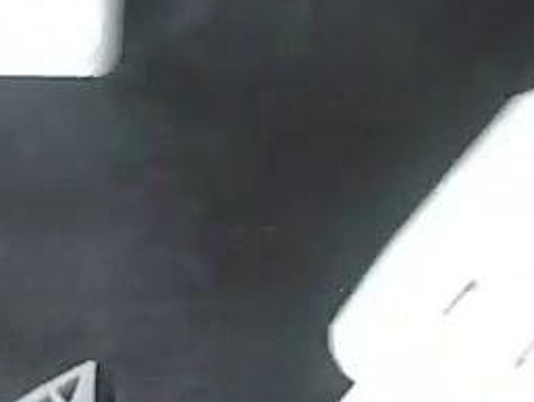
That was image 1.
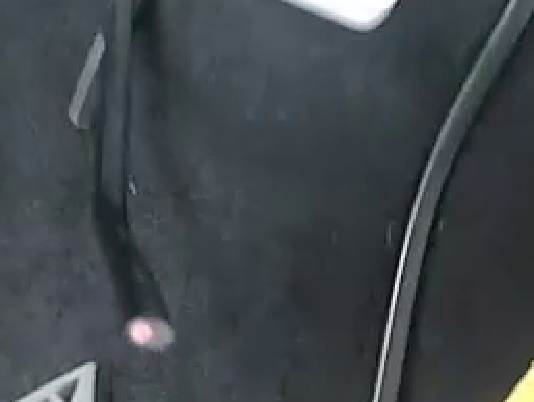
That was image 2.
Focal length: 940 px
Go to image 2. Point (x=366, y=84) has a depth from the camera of 17.3cm.
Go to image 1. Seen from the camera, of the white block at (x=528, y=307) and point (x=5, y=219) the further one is point (x=5, y=219).
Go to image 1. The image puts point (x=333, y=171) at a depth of 15.1cm.
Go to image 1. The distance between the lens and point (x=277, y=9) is 15.0cm.
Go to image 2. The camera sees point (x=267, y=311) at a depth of 17.2cm.
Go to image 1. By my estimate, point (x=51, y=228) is 15.3cm from the camera.
